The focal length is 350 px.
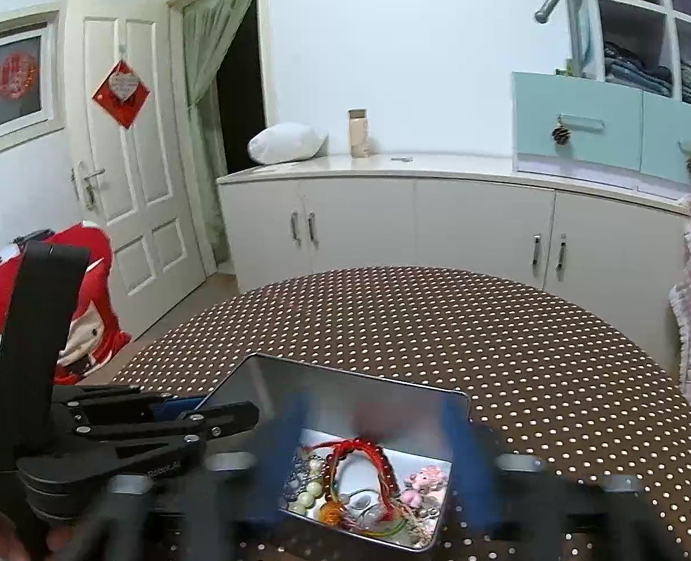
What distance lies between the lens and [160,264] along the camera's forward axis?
192.3 cm

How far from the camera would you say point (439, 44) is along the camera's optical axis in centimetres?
108.9

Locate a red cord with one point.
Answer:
(352, 447)

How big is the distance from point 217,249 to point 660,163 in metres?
2.531

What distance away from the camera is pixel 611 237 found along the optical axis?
0.705 m

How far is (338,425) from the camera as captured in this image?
222 mm

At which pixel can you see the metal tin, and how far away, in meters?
(420, 399), 0.181 meters

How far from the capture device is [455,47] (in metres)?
1.066

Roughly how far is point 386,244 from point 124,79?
1733 millimetres

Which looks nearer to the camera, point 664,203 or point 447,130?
point 664,203

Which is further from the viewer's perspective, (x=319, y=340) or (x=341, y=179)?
(x=341, y=179)

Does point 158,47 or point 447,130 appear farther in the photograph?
point 158,47

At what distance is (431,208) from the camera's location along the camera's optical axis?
925mm

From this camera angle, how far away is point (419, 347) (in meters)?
0.318

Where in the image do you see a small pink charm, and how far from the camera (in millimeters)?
(426, 479), 183 millimeters

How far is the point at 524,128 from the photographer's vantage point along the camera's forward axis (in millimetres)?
793

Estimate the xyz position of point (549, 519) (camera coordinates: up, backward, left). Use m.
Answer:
(-0.051, -0.053, -0.043)

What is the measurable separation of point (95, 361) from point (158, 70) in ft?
5.837

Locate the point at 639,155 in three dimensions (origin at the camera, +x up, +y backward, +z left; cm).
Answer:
(35.6, -65.3, -76.3)

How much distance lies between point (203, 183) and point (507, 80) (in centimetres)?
192.5
